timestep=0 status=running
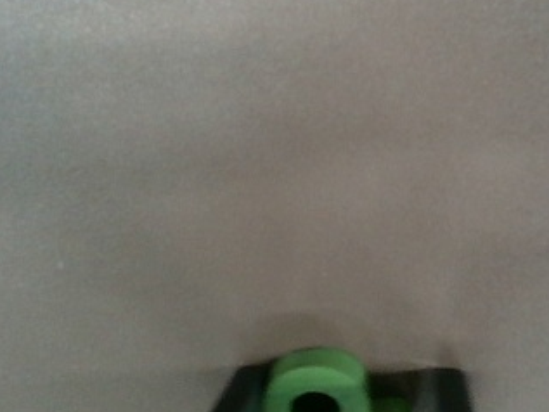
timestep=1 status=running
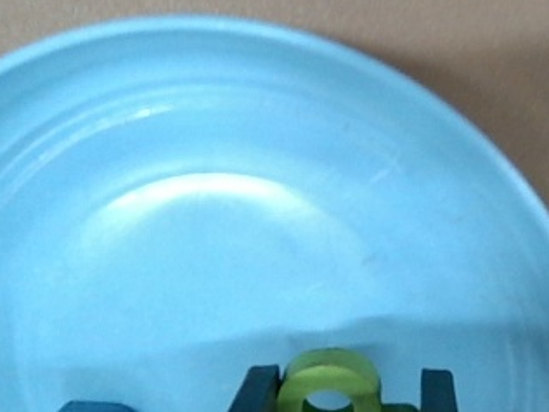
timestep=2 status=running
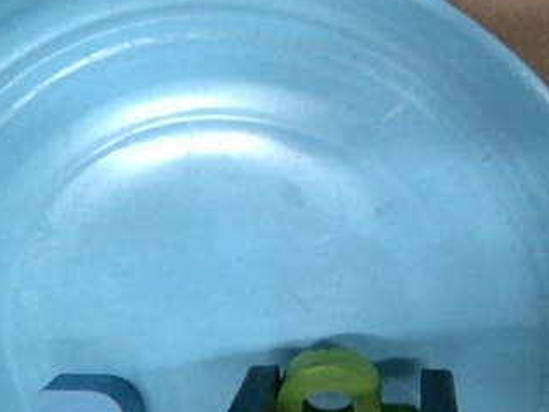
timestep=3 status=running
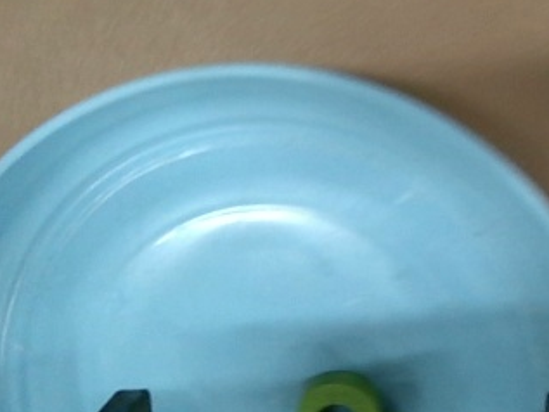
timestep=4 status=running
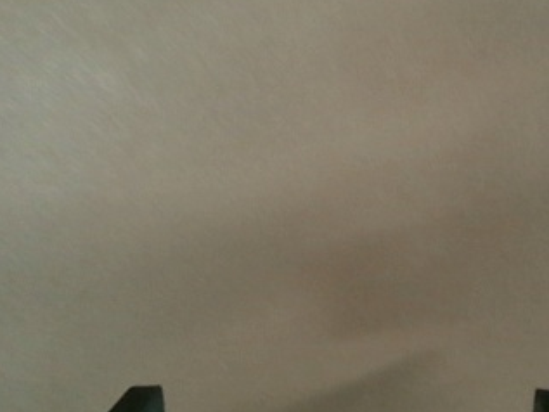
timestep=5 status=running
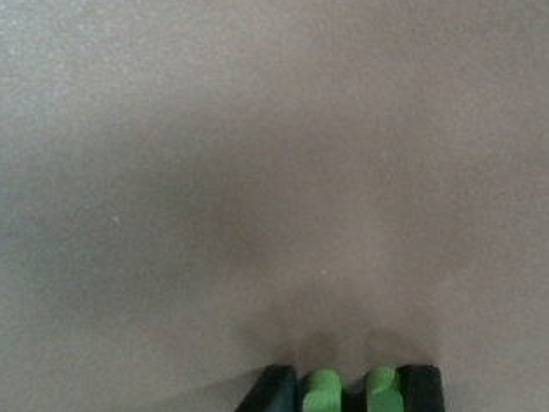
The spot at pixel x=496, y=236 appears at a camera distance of 140 mm.
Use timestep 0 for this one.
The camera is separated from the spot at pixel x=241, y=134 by 142 mm.
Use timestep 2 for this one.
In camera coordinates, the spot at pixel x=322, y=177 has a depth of 158 mm.
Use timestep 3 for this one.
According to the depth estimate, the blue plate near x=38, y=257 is 210 mm from the camera.
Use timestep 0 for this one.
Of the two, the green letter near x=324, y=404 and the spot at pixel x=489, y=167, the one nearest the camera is the spot at pixel x=489, y=167.
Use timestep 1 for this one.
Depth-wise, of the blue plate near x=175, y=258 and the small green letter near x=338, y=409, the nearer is the small green letter.
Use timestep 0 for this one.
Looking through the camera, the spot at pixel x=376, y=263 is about 146 mm away.
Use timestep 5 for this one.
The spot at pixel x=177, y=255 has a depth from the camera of 151 mm.
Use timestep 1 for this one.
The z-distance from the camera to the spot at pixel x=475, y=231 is 165 mm.
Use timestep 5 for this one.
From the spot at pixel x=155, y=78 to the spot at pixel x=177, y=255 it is 38 mm.
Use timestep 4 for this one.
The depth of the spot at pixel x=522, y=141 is 188 mm.
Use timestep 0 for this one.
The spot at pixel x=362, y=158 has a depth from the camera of 139 mm.
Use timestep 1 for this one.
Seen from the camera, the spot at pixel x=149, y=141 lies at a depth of 182 mm.
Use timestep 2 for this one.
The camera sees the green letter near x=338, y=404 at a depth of 159 mm.
